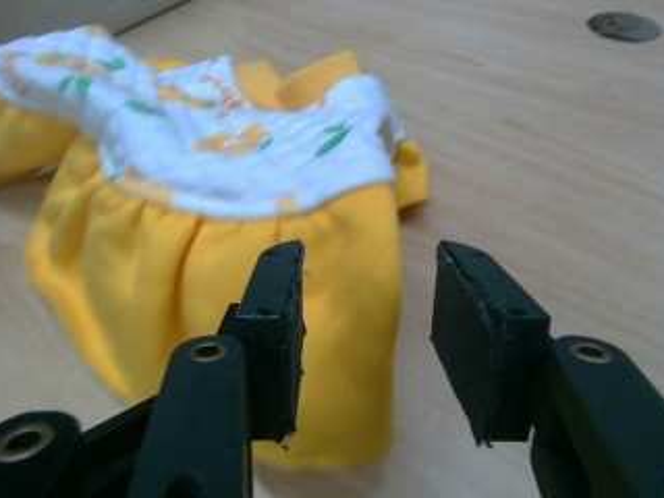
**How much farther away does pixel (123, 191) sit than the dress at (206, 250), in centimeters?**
2.7 cm

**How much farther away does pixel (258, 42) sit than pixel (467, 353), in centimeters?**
25.8 cm

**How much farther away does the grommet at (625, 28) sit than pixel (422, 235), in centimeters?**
11.8 cm

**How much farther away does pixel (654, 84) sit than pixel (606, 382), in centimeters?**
21.9 cm

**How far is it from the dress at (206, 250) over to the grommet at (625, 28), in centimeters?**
35.8 cm

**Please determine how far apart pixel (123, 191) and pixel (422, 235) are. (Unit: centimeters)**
12.7 cm

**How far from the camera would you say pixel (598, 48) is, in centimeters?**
31.0 cm

